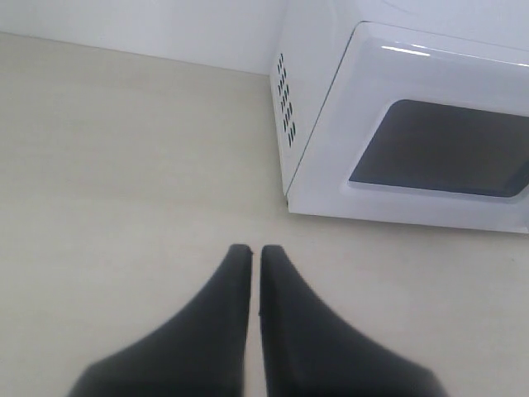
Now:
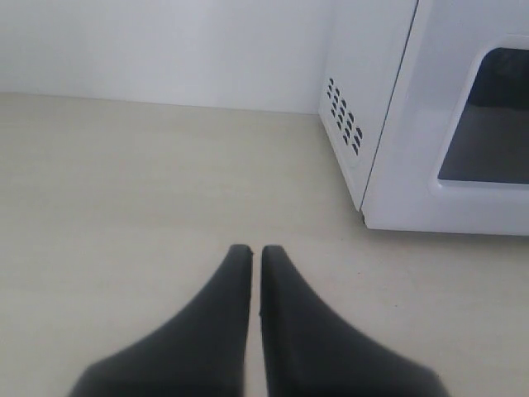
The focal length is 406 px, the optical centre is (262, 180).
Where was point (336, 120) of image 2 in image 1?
[281, 99]
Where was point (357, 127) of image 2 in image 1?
[293, 122]
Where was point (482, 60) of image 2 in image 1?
[390, 106]
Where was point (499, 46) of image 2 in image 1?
[405, 98]
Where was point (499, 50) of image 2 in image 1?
[405, 100]
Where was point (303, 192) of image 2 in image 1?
[243, 167]
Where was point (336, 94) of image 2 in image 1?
[284, 75]
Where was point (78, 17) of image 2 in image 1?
out of view
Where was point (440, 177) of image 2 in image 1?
[350, 179]
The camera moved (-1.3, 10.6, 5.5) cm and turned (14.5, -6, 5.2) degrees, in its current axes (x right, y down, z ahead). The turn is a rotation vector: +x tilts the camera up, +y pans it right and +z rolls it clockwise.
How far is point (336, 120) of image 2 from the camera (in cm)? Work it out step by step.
Same point in image 1: (281, 99)
Lens distortion: small
With the camera's turn undone = (281, 99) rotated by (-14.5, 6, -5.2) degrees = (321, 199)
Parallax in y = 199 - 120 = 79 px
Pixels from centre = 199 - 180 = 19 px
Depth = (focal length × move down - pixels from centre × move ahead) / parallax = (406 × 10.6 - 19 × 5.5) / 79 = (4303.6 - 104.5) / 79 = 4199.1 / 79 = 53.2 cm
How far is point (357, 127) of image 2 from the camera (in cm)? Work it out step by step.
Same point in image 1: (293, 122)
Lens distortion: small
With the camera's turn undone = (293, 122) rotated by (-14.5, 6, -5.2) degrees = (335, 221)
Parallax in y = 221 - 127 = 94 px
Pixels from centre = 221 - 180 = 41 px
Depth = (focal length × move down - pixels from centre × move ahead) / parallax = (406 × 10.6 - 41 × 5.5) / 94 = (4303.6 - 225.5) / 94 = 4078.1 / 94 = 43.4 cm
